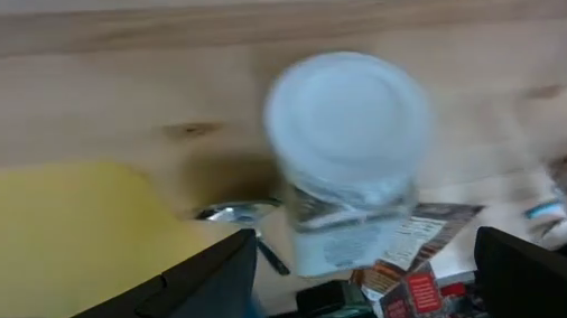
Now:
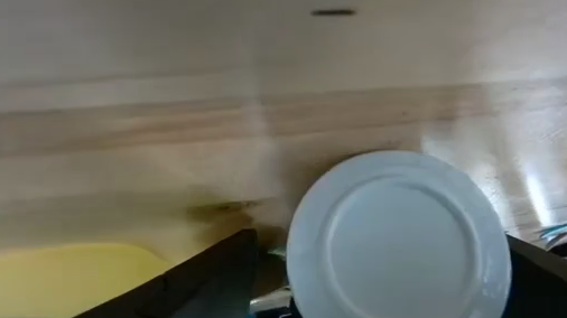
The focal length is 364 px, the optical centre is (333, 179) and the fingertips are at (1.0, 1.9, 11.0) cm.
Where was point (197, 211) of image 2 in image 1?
[170, 132]
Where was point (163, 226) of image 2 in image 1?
[142, 149]
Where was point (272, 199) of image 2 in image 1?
[239, 121]
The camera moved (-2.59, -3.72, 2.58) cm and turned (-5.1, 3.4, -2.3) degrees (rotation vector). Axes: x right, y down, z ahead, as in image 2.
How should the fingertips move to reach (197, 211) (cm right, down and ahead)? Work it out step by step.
Match in image 1: (170, 132)
Lens distortion: small
With the camera's turn undone = (170, 132) rotated by (5.1, -3.4, 2.3) degrees = (143, 89)
Disparity in y = 89 − 211 = -122 px
Pixels from centre = 89 − 179 = -90 px
Depth = (focal length × move down − pixels from centre × move ahead) / disparity = (364 × (-3.72) − (-90) × 2.58) / (-122) = (-1354.08 − (-232.2)) / (-122) = -1121.88 / (-122) = 9.2 cm
Right of the camera = (x − centre x) × depth / focal length = (197 − 333) × 9.2 / 364 = -3.4 cm
Down from the camera = (y − centre y) × depth / focal length = (211 − 179) × 9.2 / 364 = 0.8 cm
Offset = (right, down, depth) − fingertips = (-3.4, 0.8, 9.2) − (1.0, 1.9, 11.0) = (-4.4, -1.1, -1.8) cm
Between the fingers? maybe
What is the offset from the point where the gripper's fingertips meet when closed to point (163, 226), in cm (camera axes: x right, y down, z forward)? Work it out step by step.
Match in image 1: (142, 149)
Lens distortion: small
With the camera's turn undone = (142, 149) rotated by (5.1, -3.4, 2.3) degrees = (113, 106)
Disparity in y = 106 − 226 = -120 px
Pixels from centre = 106 − 179 = -73 px
Depth = (focal length × move down − pixels from centre × move ahead) / disparity = (364 × (-3.72) − (-73) × 2.58) / (-120) = (-1354.08 − (-188.34)) / (-120) = -1165.74 / (-120) = 9.7 cm
Right of the camera = (x − centre x) × depth / focal length = (163 − 333) × 9.7 / 364 = -4.5 cm
Down from the camera = (y − centre y) × depth / focal length = (226 − 179) × 9.7 / 364 = 1.3 cm
Offset = (right, down, depth) − fingertips = (-4.5, 1.3, 9.7) − (1.0, 1.9, 11.0) = (-5.5, -0.6, -1.3) cm
Between the fingers? no
